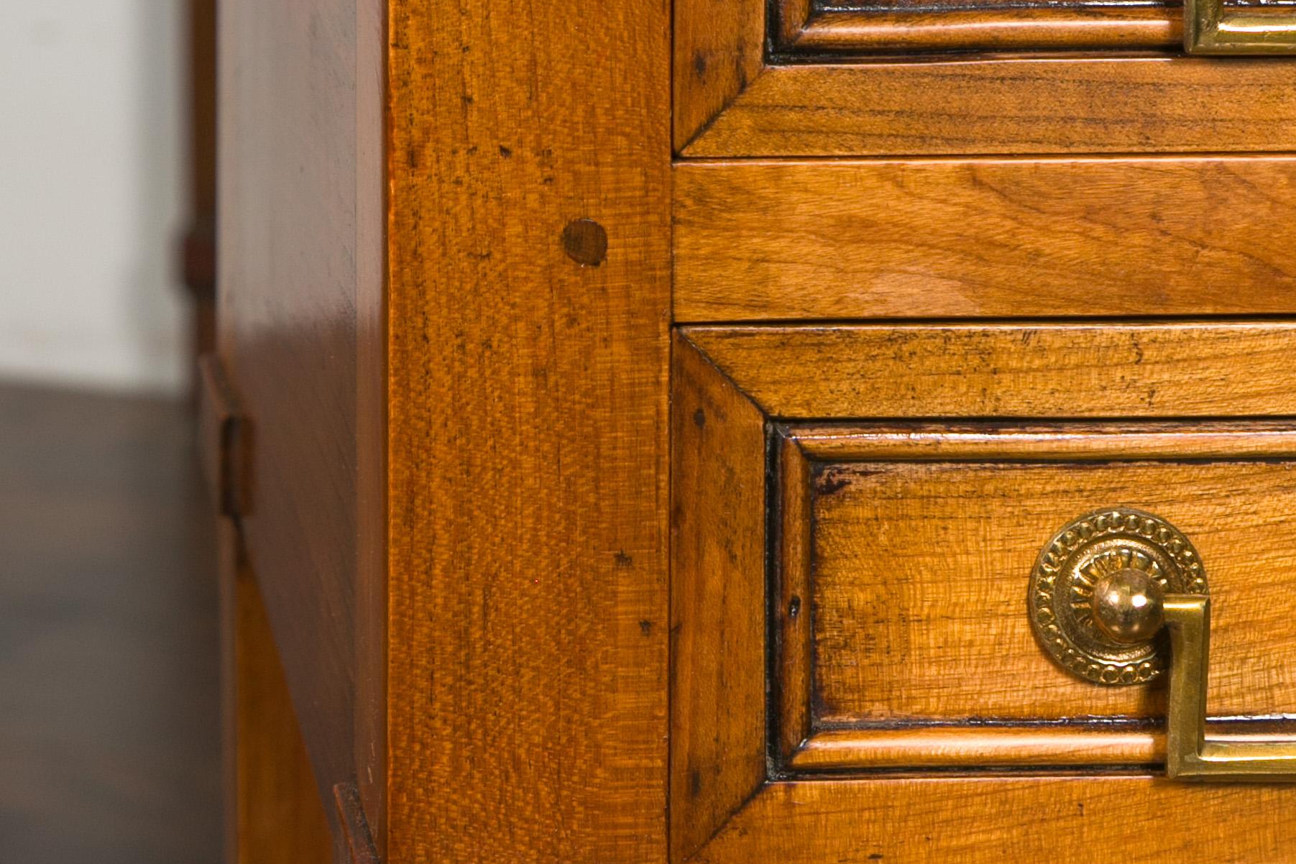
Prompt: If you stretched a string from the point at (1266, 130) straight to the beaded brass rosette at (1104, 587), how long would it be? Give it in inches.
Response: 3.9in.

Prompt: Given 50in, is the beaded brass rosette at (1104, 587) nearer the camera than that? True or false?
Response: True.

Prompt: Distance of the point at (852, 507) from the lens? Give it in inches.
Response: 42.7in.

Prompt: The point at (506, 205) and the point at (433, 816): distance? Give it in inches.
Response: 4.9in.

